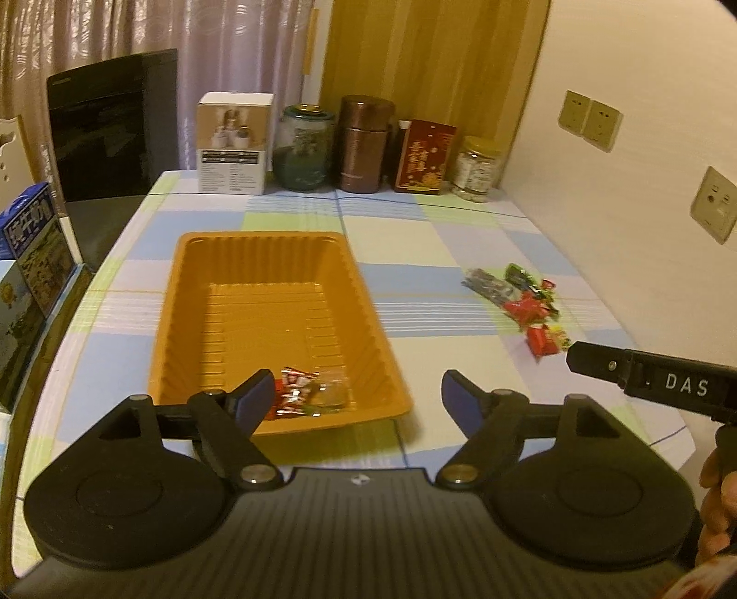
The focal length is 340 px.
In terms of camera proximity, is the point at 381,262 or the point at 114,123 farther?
the point at 114,123

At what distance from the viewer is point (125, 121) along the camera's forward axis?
610 millimetres

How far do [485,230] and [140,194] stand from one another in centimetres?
84.5

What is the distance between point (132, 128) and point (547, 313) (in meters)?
0.957

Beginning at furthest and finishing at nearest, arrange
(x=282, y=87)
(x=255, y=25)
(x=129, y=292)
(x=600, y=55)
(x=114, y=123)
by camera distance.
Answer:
(x=282, y=87) → (x=255, y=25) → (x=114, y=123) → (x=600, y=55) → (x=129, y=292)

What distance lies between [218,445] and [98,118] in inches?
36.02

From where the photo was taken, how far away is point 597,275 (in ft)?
1.837

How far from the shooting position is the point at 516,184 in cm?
80.1

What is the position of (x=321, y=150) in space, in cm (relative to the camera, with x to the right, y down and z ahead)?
(-7.3, -27.4, 62.5)

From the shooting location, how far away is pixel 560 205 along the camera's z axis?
652mm

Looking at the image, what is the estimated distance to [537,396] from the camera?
1.189ft

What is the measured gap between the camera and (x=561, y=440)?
0.066 metres

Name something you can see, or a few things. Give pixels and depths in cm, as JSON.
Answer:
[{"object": "orange tray", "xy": [193, 295], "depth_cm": 36.6}, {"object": "worktop", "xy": [460, 240], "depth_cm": 61.5}]

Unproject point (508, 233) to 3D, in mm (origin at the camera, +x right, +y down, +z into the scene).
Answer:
(316, -124, 675)

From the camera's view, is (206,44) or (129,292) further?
(206,44)

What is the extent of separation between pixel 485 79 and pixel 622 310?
1.938ft

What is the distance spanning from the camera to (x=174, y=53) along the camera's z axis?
0.709 metres

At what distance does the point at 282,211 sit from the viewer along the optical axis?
601 mm
